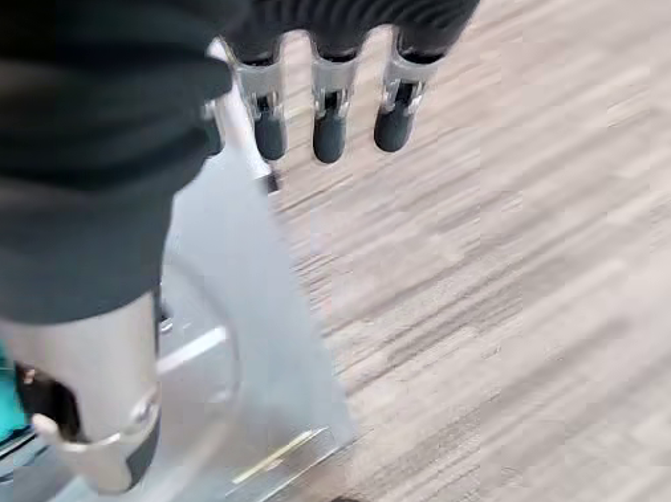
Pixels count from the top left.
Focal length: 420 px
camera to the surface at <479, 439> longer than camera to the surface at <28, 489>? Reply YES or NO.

YES

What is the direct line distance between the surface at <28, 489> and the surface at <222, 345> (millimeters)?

around 206 mm

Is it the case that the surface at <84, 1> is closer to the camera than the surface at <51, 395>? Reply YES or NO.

YES

